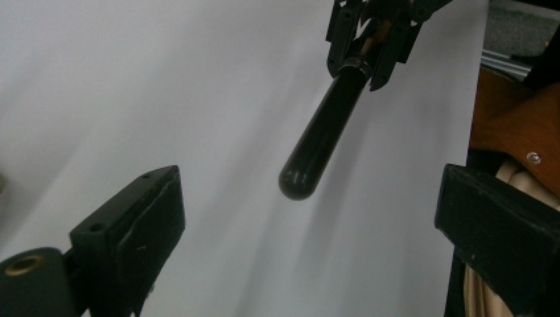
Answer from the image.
depth of pixel (326, 20) - 0.274m
depth of pixel (136, 279) - 0.067m
depth of pixel (313, 175) - 0.120m
depth of pixel (156, 50) - 0.250m
depth of pixel (241, 223) - 0.189m
depth of pixel (95, 112) - 0.221m
pixel (346, 81) depth (from camera) - 0.151m
